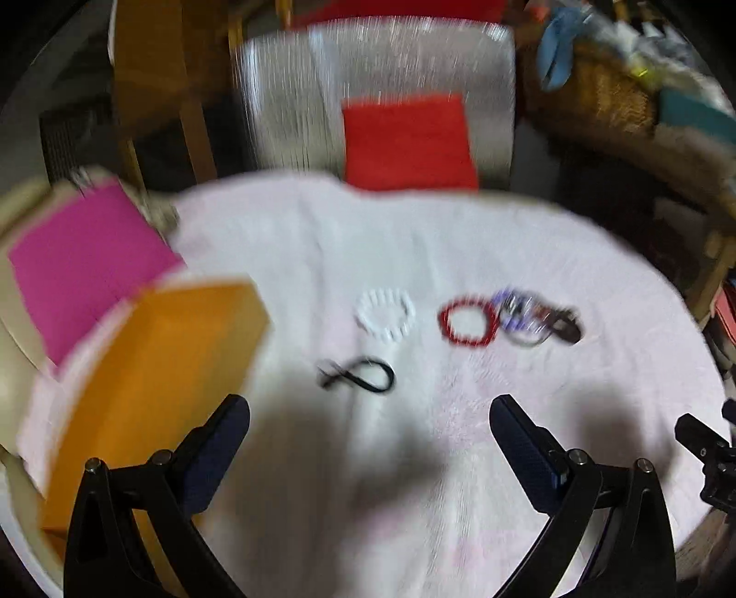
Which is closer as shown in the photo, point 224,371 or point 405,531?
point 405,531

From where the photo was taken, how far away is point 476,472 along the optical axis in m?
0.171

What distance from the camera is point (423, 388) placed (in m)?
0.231

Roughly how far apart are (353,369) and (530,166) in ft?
3.507

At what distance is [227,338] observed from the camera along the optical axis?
0.744 ft

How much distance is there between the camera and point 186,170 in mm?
758

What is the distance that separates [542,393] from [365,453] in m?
0.160

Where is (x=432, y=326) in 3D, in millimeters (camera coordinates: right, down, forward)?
(66, 11, 280)

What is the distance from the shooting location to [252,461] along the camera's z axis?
0.195m

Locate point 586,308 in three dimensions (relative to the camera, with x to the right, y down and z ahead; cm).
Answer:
(27.9, -0.9, 28.1)

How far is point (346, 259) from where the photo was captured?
1.328ft

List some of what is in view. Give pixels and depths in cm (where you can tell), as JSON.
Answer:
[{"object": "pink box", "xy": [88, 267]}, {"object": "white bead bracelet", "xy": [385, 315]}, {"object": "towel", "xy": [414, 239], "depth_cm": 43.5}, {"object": "red cushion", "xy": [407, 140], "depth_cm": 73.2}, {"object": "orange box", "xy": [151, 368], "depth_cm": 27.3}, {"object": "wicker basket", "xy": [598, 106]}]

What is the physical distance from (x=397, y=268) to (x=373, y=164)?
1.750 feet

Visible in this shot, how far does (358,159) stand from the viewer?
75.9 cm

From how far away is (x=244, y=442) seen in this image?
0.209 metres

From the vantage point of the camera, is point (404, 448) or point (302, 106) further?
point (302, 106)

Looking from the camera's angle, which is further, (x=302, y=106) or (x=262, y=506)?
(x=302, y=106)

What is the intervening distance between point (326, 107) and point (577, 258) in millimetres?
915
